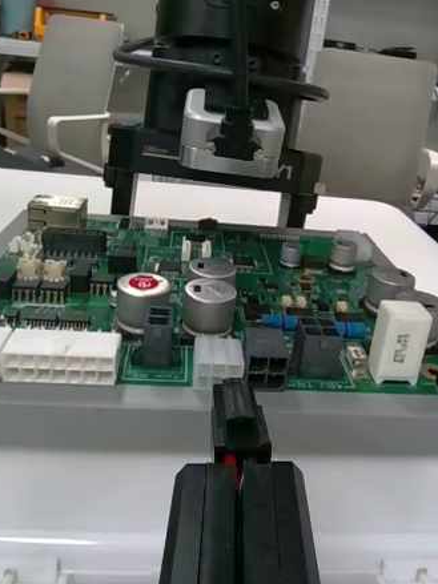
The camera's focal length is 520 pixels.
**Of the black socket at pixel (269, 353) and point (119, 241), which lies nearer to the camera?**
the black socket at pixel (269, 353)

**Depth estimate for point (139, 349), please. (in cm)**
17.5cm

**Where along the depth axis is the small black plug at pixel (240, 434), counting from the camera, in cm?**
12.0cm

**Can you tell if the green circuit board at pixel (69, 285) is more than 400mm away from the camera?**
no

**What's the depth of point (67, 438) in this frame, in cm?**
15.7cm

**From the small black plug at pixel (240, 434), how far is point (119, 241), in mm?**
161mm

